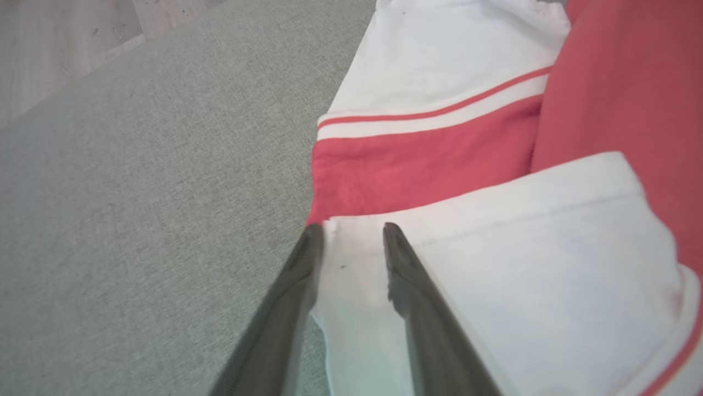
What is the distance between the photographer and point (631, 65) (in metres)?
0.105

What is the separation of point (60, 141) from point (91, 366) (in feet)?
0.523

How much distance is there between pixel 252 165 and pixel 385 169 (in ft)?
0.234

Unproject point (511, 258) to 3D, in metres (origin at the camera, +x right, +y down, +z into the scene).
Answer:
(0.060, 0.018, 0.099)

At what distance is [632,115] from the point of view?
0.101m

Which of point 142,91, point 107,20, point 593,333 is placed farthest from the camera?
point 107,20

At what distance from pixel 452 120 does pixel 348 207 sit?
0.219 ft

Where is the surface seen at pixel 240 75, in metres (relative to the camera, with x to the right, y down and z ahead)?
(-0.072, -0.087, 0.172)

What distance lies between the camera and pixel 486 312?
9.7 cm

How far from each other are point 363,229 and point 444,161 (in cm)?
5.0

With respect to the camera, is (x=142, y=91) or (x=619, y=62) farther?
(x=142, y=91)

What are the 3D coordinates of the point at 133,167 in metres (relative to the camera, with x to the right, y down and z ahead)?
(-0.131, -0.025, 0.156)

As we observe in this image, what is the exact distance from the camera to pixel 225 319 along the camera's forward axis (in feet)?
0.392

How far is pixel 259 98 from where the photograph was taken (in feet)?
0.529

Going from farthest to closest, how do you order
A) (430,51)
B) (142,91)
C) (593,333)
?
(142,91) → (430,51) → (593,333)

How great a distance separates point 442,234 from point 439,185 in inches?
1.01

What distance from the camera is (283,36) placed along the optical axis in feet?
0.593

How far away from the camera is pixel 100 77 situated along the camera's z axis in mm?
203

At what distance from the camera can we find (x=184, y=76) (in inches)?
7.13

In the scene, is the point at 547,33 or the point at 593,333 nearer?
the point at 593,333

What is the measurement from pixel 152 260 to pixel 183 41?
0.563 feet

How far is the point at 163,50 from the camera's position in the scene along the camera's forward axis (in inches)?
7.87
